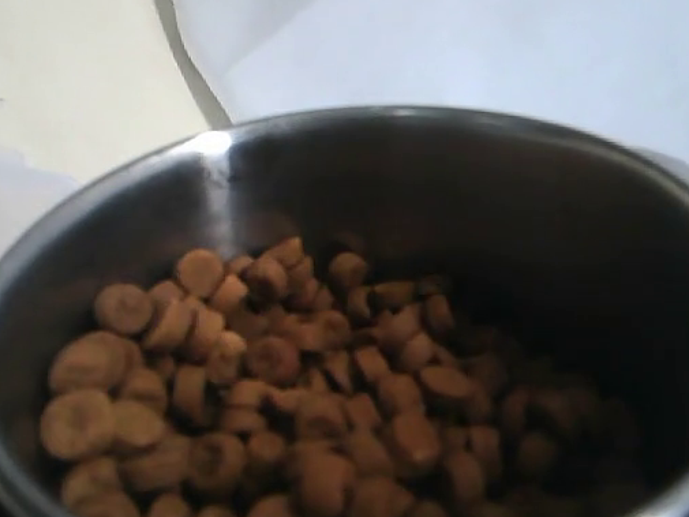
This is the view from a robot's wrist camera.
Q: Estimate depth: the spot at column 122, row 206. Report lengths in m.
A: 0.103 meters from the camera.
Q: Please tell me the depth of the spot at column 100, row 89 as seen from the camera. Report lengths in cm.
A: Maybe 43.6 centimeters.
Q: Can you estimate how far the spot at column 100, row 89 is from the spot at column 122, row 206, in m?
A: It's about 0.369 meters.
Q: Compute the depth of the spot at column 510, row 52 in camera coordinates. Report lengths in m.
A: The depth is 0.343 meters.
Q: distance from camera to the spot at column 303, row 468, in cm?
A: Estimated at 7.0 centimeters.
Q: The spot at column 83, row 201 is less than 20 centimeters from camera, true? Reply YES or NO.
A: YES
